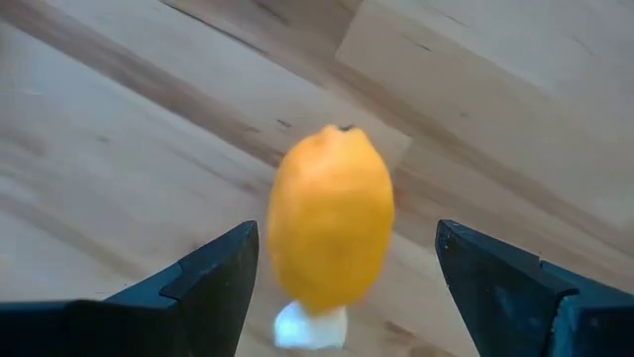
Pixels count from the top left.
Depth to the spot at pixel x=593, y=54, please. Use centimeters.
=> 13.2
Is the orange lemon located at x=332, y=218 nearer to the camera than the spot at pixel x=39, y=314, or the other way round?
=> spot at pixel x=39, y=314
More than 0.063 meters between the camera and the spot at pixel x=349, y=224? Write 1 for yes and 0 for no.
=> 1
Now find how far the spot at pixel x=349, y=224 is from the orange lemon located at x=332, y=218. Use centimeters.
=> 0.6
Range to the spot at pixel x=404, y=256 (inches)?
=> 6.3
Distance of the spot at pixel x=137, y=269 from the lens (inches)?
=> 7.1
